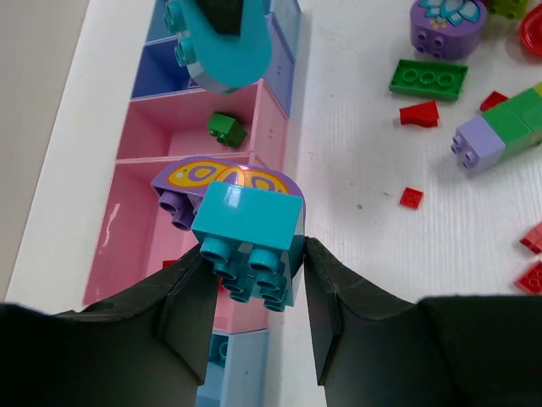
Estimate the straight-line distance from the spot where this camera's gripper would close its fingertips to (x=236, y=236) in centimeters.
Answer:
5.3

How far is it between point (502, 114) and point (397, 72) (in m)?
0.12

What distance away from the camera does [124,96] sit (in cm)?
48.9

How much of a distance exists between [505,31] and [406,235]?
0.21 meters

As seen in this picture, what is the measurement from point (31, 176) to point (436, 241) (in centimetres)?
56.0

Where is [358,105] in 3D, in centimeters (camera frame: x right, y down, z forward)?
(8.9, -10.7, 34.5)

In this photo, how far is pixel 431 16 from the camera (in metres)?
0.29

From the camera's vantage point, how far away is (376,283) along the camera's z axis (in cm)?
29.2

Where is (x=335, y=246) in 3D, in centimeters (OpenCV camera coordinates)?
(5.9, 3.6, 31.4)

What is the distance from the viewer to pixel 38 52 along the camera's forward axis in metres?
0.52

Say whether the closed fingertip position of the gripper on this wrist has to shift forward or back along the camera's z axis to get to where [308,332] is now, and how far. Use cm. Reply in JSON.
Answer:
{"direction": "forward", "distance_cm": 15.2}

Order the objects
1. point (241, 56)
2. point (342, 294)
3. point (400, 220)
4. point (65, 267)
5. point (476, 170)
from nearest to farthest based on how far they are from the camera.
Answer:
point (342, 294)
point (241, 56)
point (476, 170)
point (400, 220)
point (65, 267)

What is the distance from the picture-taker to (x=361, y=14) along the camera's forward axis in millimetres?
374

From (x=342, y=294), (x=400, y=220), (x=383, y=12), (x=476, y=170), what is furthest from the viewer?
(x=383, y=12)

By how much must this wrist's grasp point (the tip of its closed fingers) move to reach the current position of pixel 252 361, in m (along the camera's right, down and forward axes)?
(-0.012, 0.115, 0.133)

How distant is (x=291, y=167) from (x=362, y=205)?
8.6cm

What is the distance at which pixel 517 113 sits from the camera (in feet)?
0.80

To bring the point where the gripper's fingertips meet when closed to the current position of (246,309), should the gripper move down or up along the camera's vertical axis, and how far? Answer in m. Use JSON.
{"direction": "down", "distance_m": 0.068}

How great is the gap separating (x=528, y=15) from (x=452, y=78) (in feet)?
0.26

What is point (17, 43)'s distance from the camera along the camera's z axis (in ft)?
1.60

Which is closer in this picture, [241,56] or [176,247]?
[241,56]

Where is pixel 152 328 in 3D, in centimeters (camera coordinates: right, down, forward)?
(-2.5, 2.5, 6.9)

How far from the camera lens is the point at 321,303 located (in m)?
0.10

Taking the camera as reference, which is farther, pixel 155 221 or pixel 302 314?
pixel 155 221

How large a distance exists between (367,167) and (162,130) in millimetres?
254

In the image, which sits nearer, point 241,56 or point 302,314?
point 241,56

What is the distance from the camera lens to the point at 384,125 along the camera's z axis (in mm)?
328
